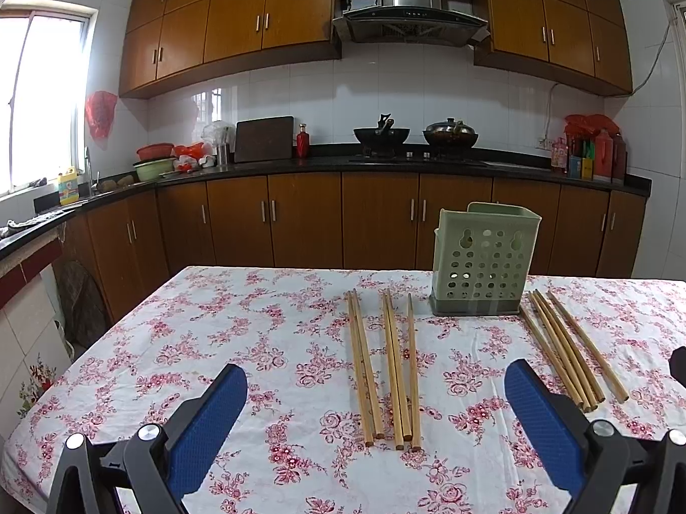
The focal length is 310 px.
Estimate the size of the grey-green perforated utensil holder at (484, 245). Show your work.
Physical span ≈ 15.4 cm
Edges: (481, 315), (489, 203)
Span in the image = √((489 - 481)² + (315 - 203)²) = 112 px
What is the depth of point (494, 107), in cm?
176.7
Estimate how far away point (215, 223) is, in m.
1.536
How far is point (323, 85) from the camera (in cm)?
175.0
